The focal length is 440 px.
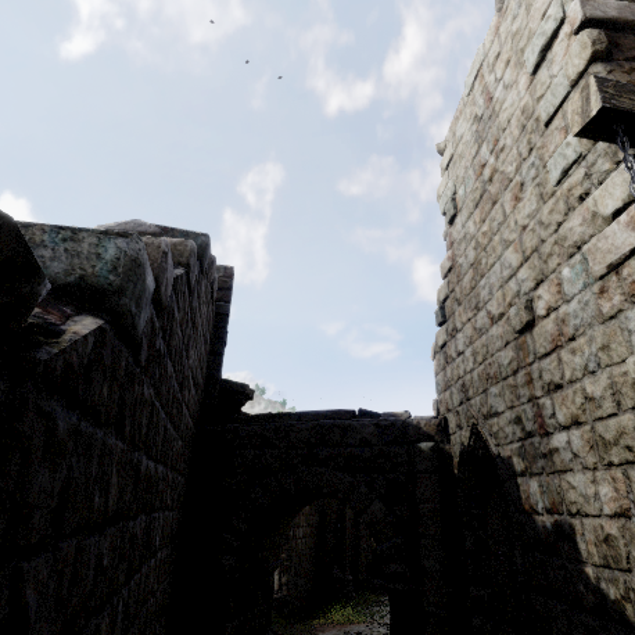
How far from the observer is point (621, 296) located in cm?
376

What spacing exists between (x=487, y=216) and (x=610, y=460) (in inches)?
159

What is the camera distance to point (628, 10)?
4.46 meters

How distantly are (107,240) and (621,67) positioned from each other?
490 centimetres

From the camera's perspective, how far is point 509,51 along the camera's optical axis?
6165mm

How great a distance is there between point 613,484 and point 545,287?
2172 mm

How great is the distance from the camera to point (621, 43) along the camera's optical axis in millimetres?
4360

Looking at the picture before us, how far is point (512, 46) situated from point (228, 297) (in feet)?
24.5

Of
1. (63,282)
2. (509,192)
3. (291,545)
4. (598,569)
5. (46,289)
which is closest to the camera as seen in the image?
(46,289)

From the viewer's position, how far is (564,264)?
15.2ft

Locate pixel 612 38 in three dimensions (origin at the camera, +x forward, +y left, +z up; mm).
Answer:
(4383, -2962, 2805)

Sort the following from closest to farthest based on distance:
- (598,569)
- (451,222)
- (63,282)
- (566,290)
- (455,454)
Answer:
1. (63,282)
2. (598,569)
3. (566,290)
4. (455,454)
5. (451,222)

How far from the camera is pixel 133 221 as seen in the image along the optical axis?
3.79 meters

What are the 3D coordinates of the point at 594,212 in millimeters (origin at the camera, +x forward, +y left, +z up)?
(4070, -2588, 977)

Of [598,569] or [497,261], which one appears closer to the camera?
[598,569]

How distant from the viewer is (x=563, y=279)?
464 centimetres

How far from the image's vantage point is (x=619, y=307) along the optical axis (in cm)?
379

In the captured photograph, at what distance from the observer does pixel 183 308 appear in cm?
503

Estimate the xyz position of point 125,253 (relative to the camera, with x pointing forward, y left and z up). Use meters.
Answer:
(2.24, 0.95, 0.32)

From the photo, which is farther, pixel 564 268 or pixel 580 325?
pixel 564 268

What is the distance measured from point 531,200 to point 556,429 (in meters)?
2.74

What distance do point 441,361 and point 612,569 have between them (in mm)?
5117

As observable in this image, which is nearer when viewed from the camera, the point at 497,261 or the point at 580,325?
the point at 580,325
